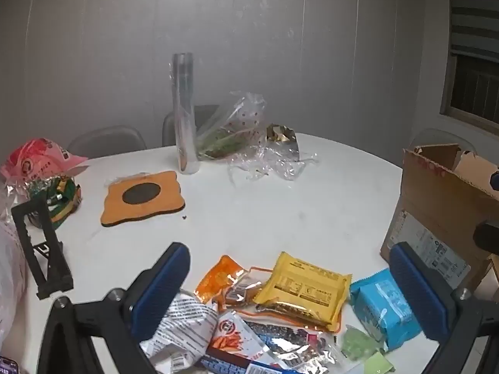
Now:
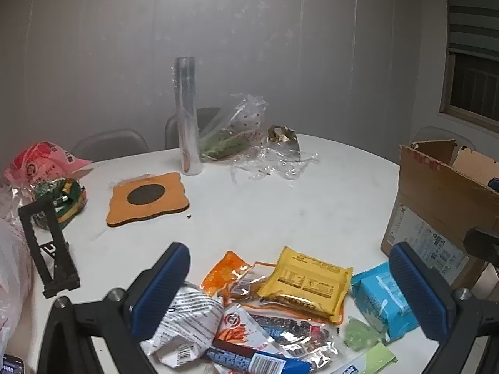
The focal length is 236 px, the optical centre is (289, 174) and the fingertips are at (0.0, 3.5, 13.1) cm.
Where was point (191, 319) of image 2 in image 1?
[184, 327]
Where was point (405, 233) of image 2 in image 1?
[406, 238]
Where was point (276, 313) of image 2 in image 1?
[272, 321]
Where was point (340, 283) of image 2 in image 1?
[338, 291]
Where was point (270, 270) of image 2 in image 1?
[267, 276]
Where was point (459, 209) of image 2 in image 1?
[463, 216]
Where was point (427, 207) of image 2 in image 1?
[430, 214]
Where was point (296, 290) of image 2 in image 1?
[292, 298]
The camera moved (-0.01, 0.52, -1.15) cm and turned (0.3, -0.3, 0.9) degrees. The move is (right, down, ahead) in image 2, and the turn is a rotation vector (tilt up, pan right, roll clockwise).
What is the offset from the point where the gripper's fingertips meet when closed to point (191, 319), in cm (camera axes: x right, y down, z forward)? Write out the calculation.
Same point in image 1: (184, 327)
Lens distortion: too large to triangulate
Estimated depth ≈ 18.3 cm
Right of the camera ≈ -9.6 cm
Down from the camera ≈ 14.0 cm
Offset = (right, down, depth) − fingertips = (-9.6, 14.0, 18.3) − (0.0, 3.5, 13.1) = (-9.6, 10.5, 5.2) cm
Between the fingers? no
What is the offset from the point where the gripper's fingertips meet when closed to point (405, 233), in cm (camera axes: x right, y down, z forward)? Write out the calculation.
Same point in image 1: (406, 238)
Lens distortion: too large to triangulate
Estimated depth ≈ 29.8 cm
Right of the camera ≈ 16.4 cm
Down from the camera ≈ 8.2 cm
Offset = (right, down, depth) − fingertips = (16.4, 8.2, 29.8) − (0.0, 3.5, 13.1) = (16.4, 4.7, 16.7) cm
Between the fingers? no
